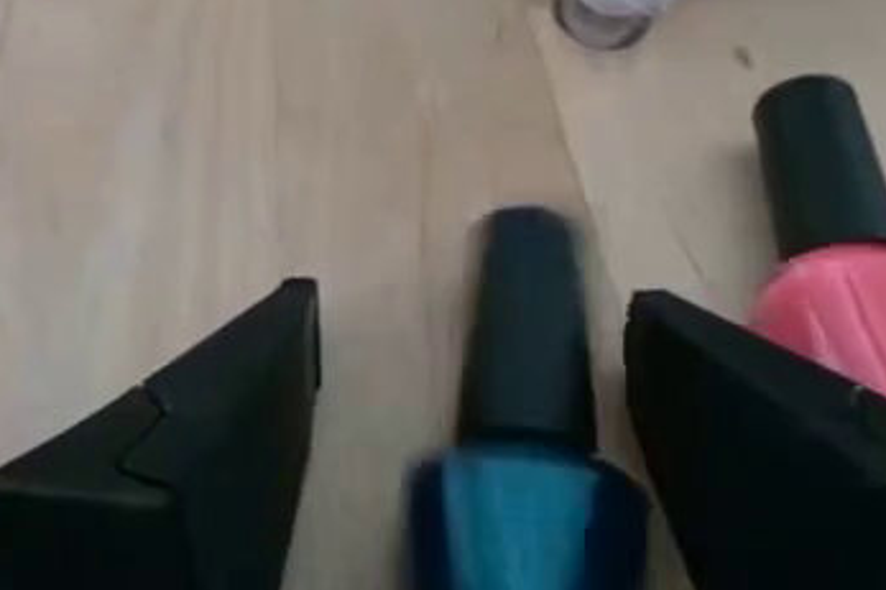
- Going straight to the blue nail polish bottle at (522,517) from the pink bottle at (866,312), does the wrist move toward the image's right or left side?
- left
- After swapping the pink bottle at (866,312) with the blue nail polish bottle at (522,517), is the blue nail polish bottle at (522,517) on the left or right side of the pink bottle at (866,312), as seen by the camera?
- right
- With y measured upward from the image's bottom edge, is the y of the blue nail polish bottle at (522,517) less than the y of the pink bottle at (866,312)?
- yes
